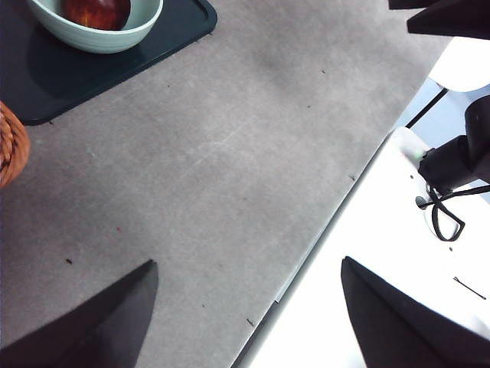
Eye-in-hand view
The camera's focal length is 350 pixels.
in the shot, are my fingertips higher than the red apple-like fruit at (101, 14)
No.
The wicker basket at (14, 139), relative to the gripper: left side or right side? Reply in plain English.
Left, I think.
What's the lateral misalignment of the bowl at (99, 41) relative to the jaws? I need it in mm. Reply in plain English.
131mm left or so.
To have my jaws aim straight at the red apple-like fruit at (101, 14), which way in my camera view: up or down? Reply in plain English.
Up.
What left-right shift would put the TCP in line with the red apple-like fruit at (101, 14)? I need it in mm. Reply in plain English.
It comes to 134mm left.
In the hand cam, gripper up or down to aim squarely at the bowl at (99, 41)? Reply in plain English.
Up.
